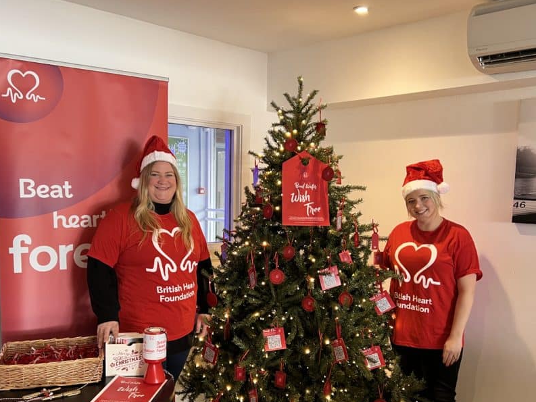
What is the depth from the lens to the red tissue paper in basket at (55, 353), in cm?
194.5
